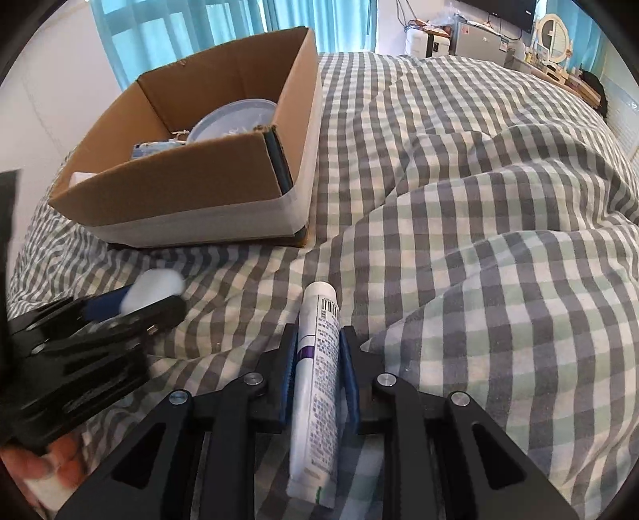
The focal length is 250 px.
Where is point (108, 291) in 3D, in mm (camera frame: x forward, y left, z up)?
(173, 205, -22)

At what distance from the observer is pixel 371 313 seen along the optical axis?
0.402ft

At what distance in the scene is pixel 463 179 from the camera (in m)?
0.134

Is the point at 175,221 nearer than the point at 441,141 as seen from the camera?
Yes

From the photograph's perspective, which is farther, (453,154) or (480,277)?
(453,154)

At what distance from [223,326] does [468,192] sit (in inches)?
6.86

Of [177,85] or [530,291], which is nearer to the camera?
[530,291]

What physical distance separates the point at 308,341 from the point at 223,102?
283 millimetres

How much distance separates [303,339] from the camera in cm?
9.6

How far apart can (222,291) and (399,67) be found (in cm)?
38.9

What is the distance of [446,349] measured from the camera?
0.264 feet

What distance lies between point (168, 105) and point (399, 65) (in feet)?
1.105

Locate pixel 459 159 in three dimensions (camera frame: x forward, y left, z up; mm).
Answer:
(155, -109, 84)

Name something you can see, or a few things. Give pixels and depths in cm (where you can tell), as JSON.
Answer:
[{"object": "purple band", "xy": [305, 353]}, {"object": "rumpled grey checked duvet", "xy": [479, 239], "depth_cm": 12.6}, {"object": "box", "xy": [191, 192], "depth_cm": 11.3}]

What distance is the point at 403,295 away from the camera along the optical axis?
0.124 m

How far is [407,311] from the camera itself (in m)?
0.118

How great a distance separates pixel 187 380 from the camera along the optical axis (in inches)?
4.73

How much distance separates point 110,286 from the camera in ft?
0.576
